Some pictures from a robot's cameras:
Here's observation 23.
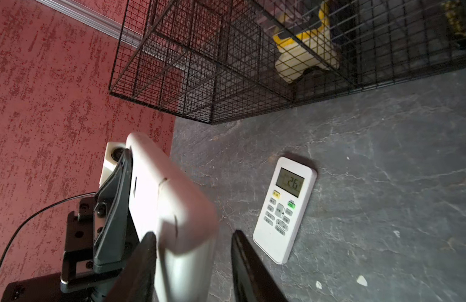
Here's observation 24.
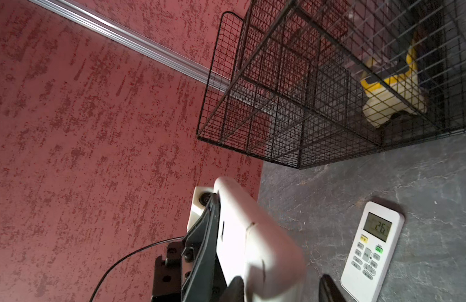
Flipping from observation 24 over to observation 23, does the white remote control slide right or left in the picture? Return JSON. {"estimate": "left"}
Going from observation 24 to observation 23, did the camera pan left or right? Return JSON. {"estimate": "right"}
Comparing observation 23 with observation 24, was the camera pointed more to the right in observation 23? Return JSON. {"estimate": "yes"}
